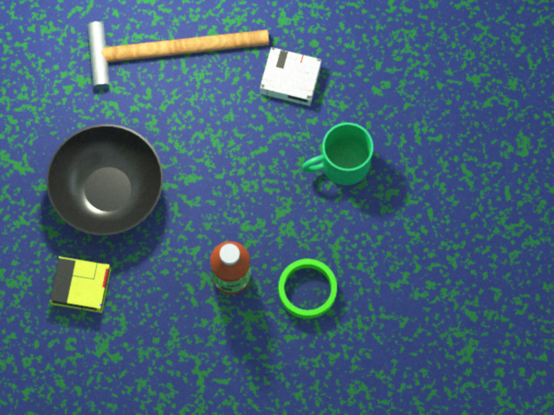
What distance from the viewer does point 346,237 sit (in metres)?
2.772

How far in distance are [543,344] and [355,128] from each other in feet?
1.502

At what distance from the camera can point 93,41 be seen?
2840 mm

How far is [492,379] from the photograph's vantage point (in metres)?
2.707

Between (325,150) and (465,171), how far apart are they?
0.758 feet

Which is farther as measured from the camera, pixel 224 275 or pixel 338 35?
pixel 338 35

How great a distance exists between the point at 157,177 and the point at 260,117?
20.7 centimetres

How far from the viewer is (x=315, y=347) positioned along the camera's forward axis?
8.924 feet

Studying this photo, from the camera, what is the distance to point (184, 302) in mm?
2740

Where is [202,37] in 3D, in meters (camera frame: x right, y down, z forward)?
(-0.125, -0.283, 2.846)

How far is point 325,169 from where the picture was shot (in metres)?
2.780

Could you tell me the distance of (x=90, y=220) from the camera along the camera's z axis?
2.764m

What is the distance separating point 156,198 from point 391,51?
475 mm

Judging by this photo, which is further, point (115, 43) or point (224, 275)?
point (115, 43)

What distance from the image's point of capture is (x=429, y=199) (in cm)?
279.2

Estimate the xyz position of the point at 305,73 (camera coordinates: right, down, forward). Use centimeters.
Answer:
(4.8, -22.2, 282.1)
